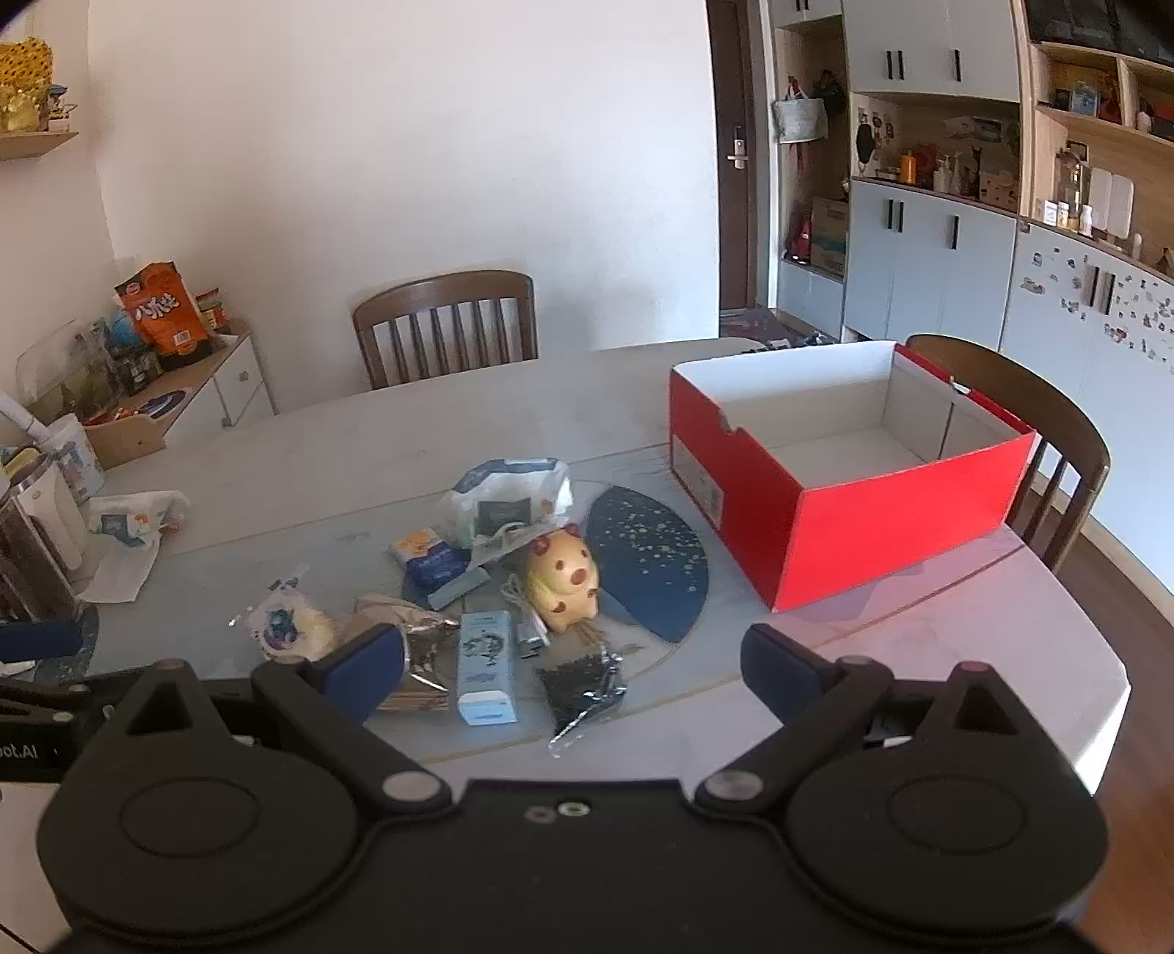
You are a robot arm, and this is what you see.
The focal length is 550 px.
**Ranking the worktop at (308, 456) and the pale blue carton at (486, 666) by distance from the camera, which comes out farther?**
Probably the worktop.

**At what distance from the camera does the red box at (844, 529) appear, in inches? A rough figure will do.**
The depth is 13 inches.

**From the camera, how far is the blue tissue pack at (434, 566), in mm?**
Roughly 429 millimeters.

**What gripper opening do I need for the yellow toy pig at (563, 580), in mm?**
53 millimeters

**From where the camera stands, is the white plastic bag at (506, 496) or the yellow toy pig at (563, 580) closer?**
Looks like the yellow toy pig.

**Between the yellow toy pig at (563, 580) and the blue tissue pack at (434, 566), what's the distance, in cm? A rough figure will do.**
Around 13 centimeters.

